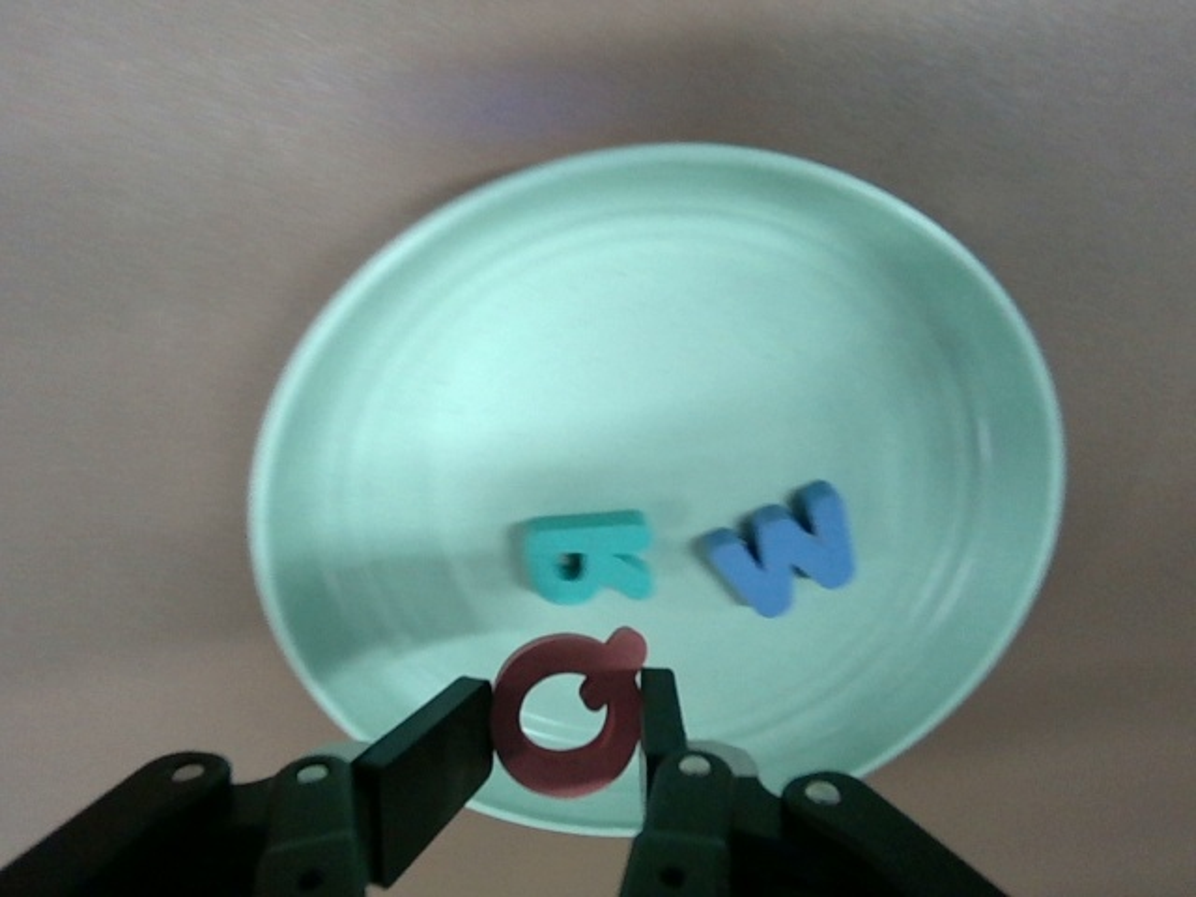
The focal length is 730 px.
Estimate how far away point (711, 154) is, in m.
0.138
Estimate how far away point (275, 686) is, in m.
0.224
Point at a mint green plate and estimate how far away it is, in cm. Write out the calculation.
Position in the image: (679, 331)
Endpoints: (269, 409), (1060, 504)
Size in the image = sqrt((1060 - 269)**2 + (504 - 409)**2) = 797 px
Actual size ~ 18.8 cm
Distance = focal length * actual size / size in the image = 730 * 18.8 / 797 = 17.2 cm
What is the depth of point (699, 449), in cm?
19.5
